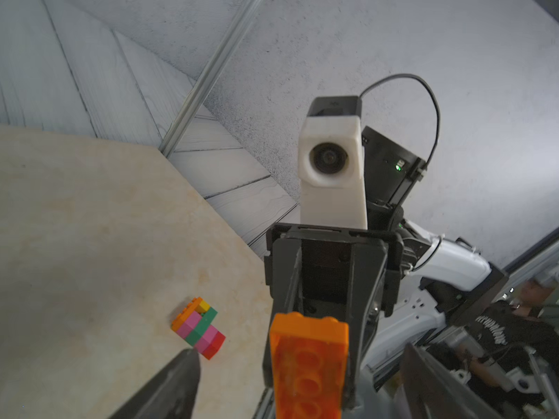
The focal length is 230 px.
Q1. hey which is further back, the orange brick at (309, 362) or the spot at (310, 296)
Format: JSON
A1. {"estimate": "spot at (310, 296)"}

